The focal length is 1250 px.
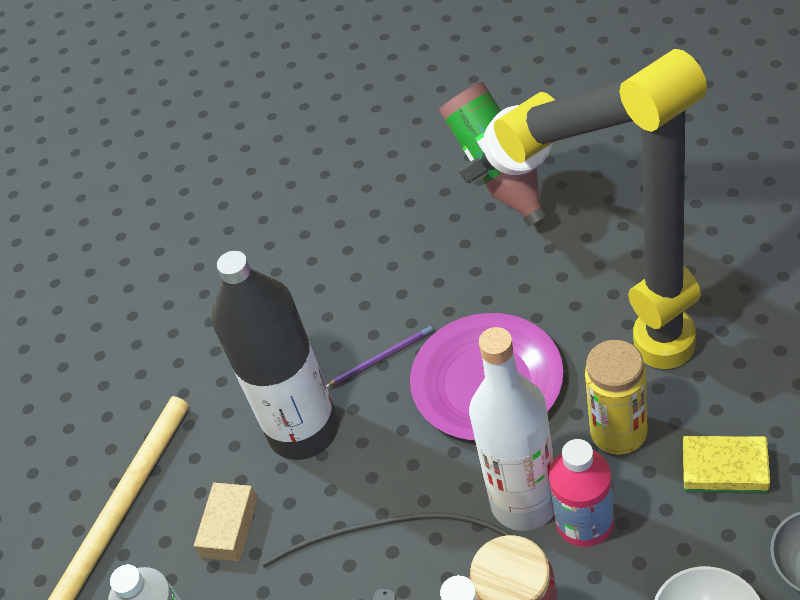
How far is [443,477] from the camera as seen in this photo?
4.623 ft

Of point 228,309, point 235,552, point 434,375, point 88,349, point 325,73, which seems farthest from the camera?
point 325,73

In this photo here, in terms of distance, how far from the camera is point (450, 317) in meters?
1.546

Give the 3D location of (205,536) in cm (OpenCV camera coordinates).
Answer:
(-21.5, 26.1, 138.0)

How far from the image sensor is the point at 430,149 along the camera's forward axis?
1.731m

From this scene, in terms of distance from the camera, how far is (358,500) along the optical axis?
1.409 meters

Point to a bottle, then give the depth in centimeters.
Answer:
[470,131], 154.0 centimeters

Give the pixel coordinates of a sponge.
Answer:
(726, 464)

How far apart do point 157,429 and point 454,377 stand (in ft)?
1.176

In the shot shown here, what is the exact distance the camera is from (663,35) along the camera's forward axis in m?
1.793

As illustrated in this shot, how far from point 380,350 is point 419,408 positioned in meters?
0.115

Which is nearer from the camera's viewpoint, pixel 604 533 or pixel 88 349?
pixel 604 533

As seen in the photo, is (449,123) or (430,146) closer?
(449,123)

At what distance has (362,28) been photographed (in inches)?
75.38

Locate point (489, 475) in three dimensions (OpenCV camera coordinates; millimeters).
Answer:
(92, 180, 1284)

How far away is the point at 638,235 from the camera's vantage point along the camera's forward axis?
1.576 metres

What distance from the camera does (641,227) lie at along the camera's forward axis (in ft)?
5.193

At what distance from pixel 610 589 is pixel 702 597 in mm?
93

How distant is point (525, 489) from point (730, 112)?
67.5cm
